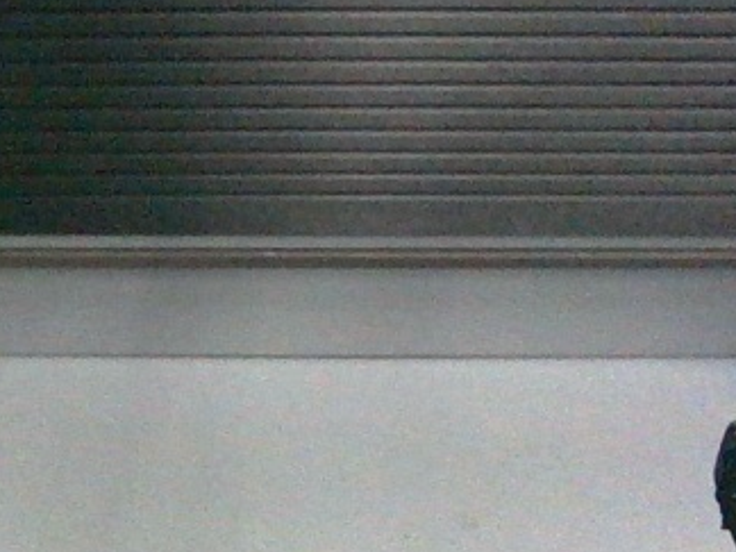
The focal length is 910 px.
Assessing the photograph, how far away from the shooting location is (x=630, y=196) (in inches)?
35.78

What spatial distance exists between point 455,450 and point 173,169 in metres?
0.40

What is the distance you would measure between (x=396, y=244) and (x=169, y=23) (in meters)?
0.31

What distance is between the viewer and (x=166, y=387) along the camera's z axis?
998 mm

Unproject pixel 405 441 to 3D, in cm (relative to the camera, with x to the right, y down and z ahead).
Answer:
(3.7, 17.0, 95.4)

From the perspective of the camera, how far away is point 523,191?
2.954 feet

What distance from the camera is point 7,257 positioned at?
35.28 inches

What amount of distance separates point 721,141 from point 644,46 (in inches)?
4.87

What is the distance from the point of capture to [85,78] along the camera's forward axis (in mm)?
802

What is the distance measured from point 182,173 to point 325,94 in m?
0.16

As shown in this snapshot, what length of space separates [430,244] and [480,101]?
0.15m

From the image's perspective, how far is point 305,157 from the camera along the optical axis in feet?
2.84

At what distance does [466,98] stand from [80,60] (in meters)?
0.35

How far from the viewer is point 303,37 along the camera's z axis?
0.81 metres

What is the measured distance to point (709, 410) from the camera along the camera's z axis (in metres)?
1.04

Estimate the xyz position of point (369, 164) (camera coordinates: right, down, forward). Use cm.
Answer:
(0.0, -10.6, 87.4)

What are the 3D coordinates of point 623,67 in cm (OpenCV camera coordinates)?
(22.5, -18.7, 84.4)

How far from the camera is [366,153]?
868 mm
